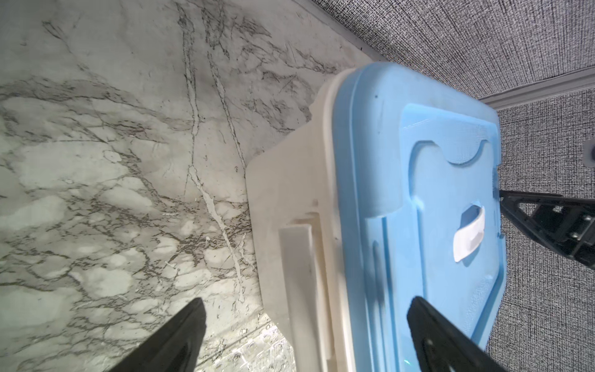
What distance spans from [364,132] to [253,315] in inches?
9.89

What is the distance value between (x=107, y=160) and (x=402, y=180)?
0.228 m

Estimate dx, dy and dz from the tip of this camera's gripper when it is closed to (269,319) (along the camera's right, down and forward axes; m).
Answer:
(-0.046, 0.103, 0.173)

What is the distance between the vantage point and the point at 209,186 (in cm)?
22.6

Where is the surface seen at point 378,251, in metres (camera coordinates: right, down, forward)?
(0.033, 0.026, 0.094)

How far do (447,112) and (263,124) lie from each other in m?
0.197

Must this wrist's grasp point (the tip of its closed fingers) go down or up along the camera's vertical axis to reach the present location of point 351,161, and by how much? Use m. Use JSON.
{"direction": "up", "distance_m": 0.063}

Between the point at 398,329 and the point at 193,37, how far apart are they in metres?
0.289

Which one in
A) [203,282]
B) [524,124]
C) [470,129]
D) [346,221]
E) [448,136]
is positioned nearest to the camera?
[346,221]

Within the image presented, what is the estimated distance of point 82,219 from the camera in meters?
0.165

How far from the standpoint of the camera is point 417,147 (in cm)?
12.2

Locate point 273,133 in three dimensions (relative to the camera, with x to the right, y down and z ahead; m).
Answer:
(-0.043, -0.071, 0.275)

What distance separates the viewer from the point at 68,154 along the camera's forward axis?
6.36 inches

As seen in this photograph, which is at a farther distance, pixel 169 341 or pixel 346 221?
pixel 346 221

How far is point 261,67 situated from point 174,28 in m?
0.096

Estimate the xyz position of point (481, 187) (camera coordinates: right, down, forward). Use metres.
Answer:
(0.184, -0.003, 0.218)

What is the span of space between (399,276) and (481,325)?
0.209 metres

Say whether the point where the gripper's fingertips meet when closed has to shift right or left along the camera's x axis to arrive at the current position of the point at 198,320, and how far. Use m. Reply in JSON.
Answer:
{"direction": "left", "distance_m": 0.045}

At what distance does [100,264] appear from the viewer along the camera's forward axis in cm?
17.1

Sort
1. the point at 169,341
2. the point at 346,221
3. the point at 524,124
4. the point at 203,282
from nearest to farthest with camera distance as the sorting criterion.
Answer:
the point at 169,341 → the point at 346,221 → the point at 203,282 → the point at 524,124

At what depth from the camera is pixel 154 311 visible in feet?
0.633

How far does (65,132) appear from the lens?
161mm

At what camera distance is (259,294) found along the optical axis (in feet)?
0.854

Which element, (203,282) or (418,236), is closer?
(418,236)

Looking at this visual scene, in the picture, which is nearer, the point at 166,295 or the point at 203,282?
the point at 166,295

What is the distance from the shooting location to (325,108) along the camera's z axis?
0.096m

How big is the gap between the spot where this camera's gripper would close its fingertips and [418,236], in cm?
7.7
